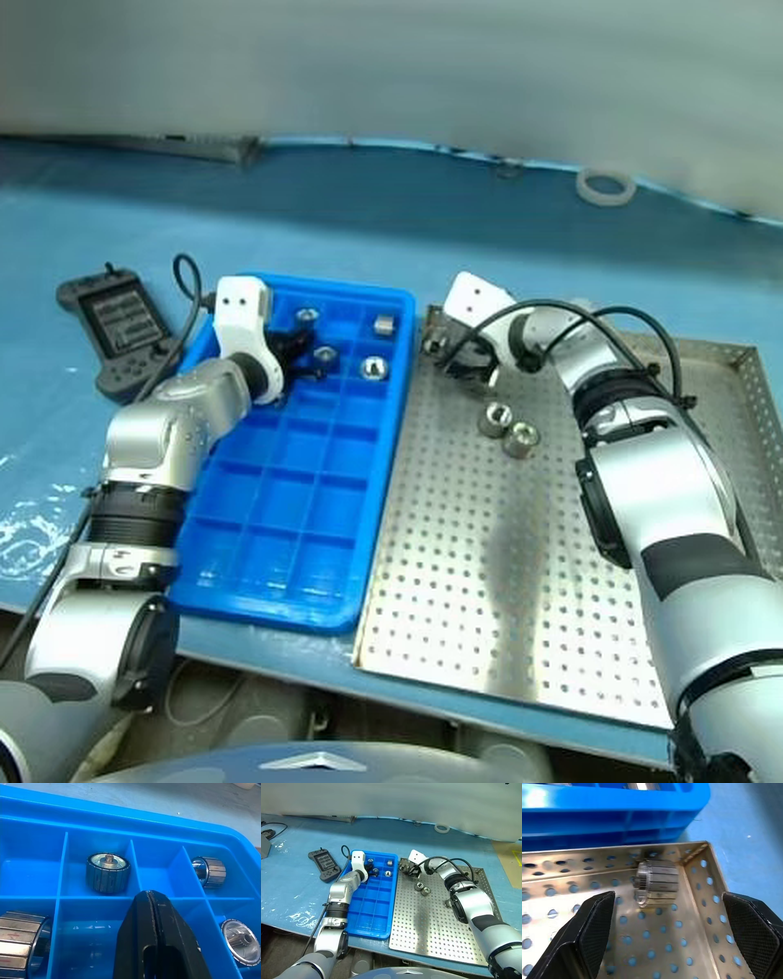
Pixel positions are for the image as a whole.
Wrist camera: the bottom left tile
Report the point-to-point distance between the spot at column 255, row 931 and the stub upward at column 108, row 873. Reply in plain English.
Straight-line distance, the spot at column 255, row 931 to the stub upward at column 108, row 873: 12.7 cm.
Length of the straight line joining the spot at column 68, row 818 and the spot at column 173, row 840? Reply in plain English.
The spot at column 68, row 818 and the spot at column 173, row 840 are 8.5 cm apart.
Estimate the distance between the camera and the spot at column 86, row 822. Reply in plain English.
The distance from the camera to the spot at column 86, row 822 is 11.6 cm.
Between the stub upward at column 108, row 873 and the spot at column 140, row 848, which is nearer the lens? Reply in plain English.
Of the spot at column 140, row 848 and the stub upward at column 108, row 873, the lower depth value goes to the stub upward at column 108, row 873.
